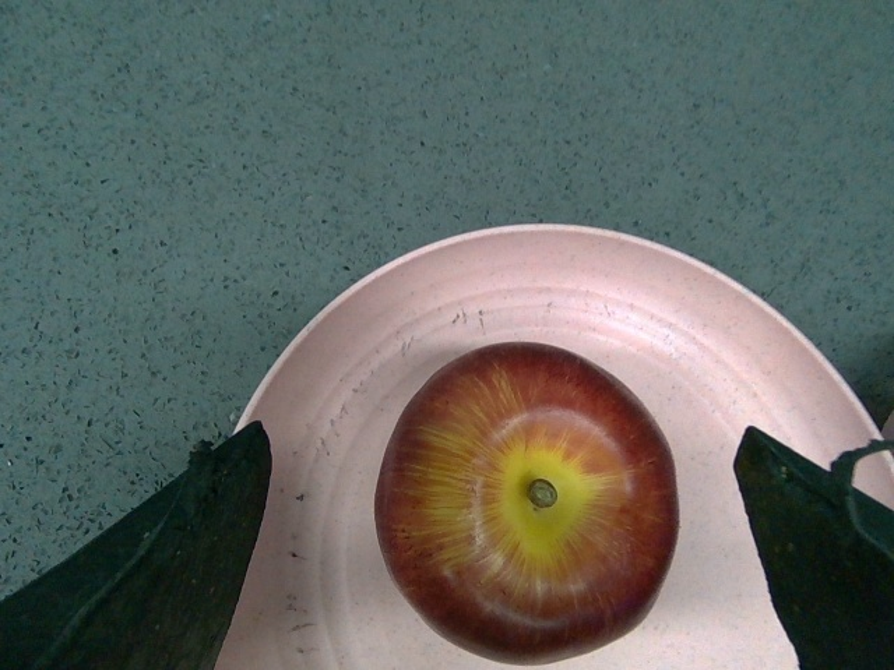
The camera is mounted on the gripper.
[request] How far in front of the end effector tip, along its axis, is the plate seen at [718, 366]? Give it in centimetres. Use a full sentence.
[reply] The remaining forward travel before the fingers are even with the plate seen at [718, 366] is 9.7 centimeters.
[request] Tell me the gap between the fingertips and the apple seen at [528, 512]. Give it in centimetres. Use a full sentence.
[reply] Measured from the fingertips, the apple seen at [528, 512] is 2.8 centimeters away.
[request] State the lateral offset of the plate seen at [718, 366] with respect to the gripper tips. Give it in centimetres. Use a full sentence.
[reply] The horizontal offset in the image from the tool tip to the plate seen at [718, 366] is 9.2 centimeters right.
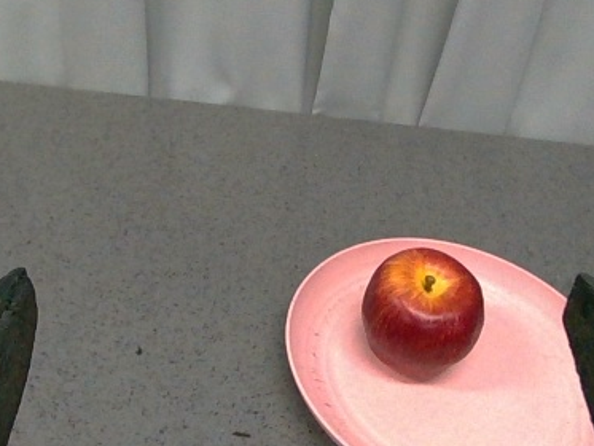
[request] How far in front of the end effector tip, along its axis, is the plate seen at [489, 438]? Give it in centimetres. Use a full sentence.
[reply] The remaining forward travel before the fingers are even with the plate seen at [489, 438] is 18.5 centimeters.
[request] Tell me the gap between the fingertips and the apple seen at [422, 306]. Give it in centimetres. Use a full sentence.
[reply] Measured from the fingertips, the apple seen at [422, 306] is 32.8 centimeters away.
[request] State the lateral offset of the plate seen at [489, 438] with respect to the gripper tips. Give it in centimetres. Use a full sentence.
[reply] The horizontal offset in the image from the tool tip to the plate seen at [489, 438] is 15.1 centimeters right.
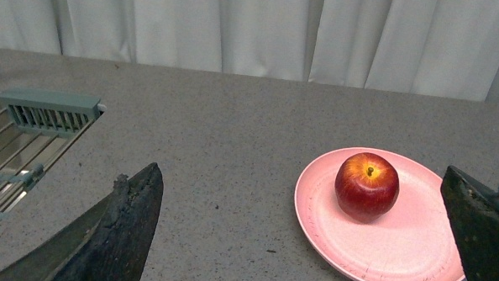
[request] How far in front of the end effector tip, along its axis, is the apple seen at [366, 184]? Give it in centimetres. Use a full sentence.
[reply] The remaining forward travel before the fingers are even with the apple seen at [366, 184] is 22.7 centimeters.
[request] Tell me the gap between the fingertips and the plate seen at [404, 254]. Give it in centimetres. Use a full sentence.
[reply] Measured from the fingertips, the plate seen at [404, 254] is 36.5 centimeters away.
[request] State the lateral offset of the apple seen at [366, 184] with respect to the gripper tips. Give it in centimetres. Use a full sentence.
[reply] The horizontal offset in the image from the tool tip to the apple seen at [366, 184] is 10.8 centimeters right.
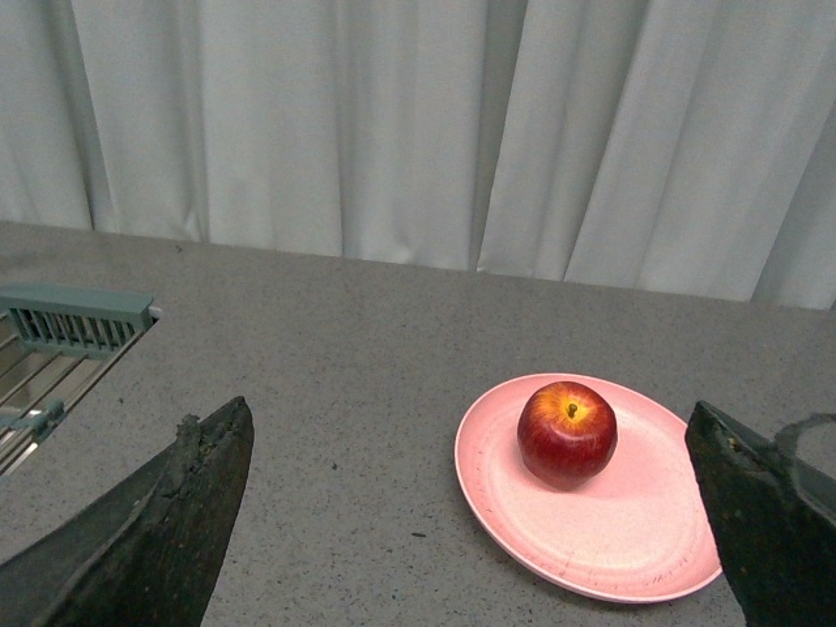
[request] How far in front of the end effector tip, along its axis, is the plate seen at [625, 538]? Give it in centimetres. Use a full sentence.
[reply] The remaining forward travel before the fingers are even with the plate seen at [625, 538] is 18.2 centimeters.
[request] Tell me the gap between the fingertips and the apple seen at [567, 434]. Give it in centimetres. Use a full sentence.
[reply] Measured from the fingertips, the apple seen at [567, 434] is 32.4 centimeters away.
[request] State the lateral offset of the plate seen at [625, 538] with respect to the gripper tips. Give it in centimetres. Use a full sentence.
[reply] The horizontal offset in the image from the tool tip to the plate seen at [625, 538] is 15.0 centimeters right.
